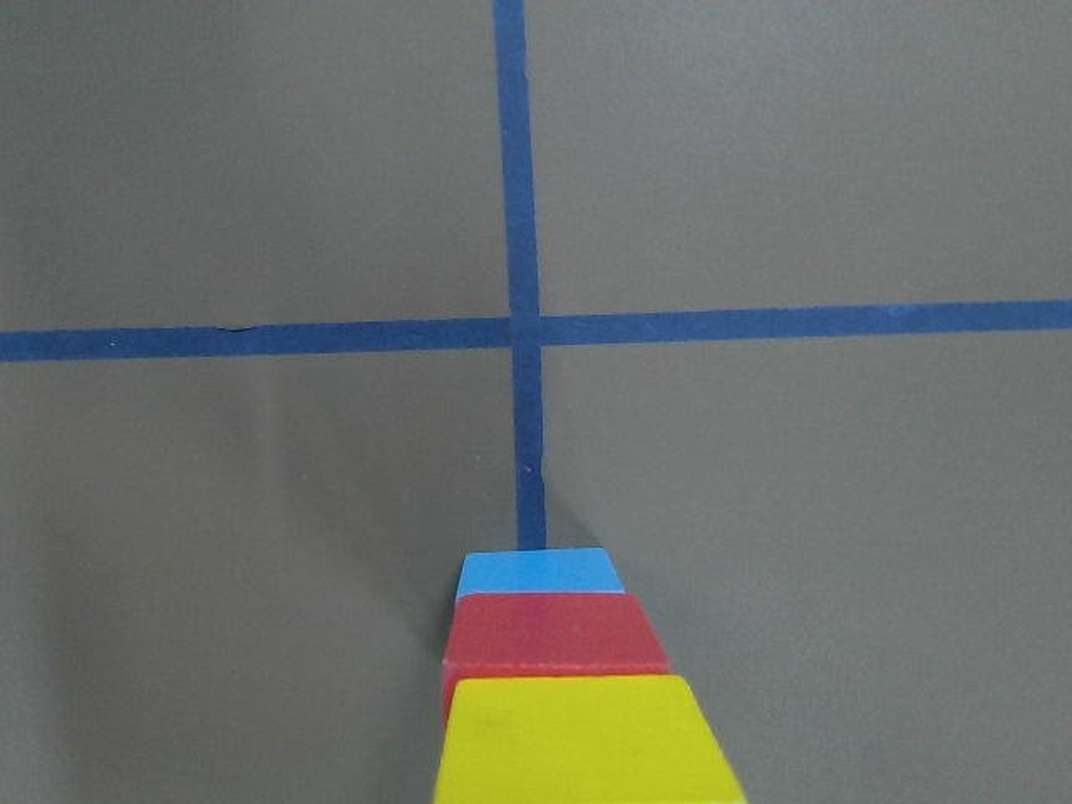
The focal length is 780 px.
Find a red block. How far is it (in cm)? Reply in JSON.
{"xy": [545, 632], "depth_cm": 19.1}
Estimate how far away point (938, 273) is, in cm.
26.3
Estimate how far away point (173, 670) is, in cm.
26.8
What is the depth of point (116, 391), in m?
0.261
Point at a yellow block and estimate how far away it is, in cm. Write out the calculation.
Location: (597, 737)
Edges: (446, 739), (714, 739)
Size in pixels = 714 − 446 = 268 px
True size ≈ 5.0 cm
Depth = focal length × true size ÷ size in pixels = 780 × 5.0 ÷ 268 = 14.6 cm
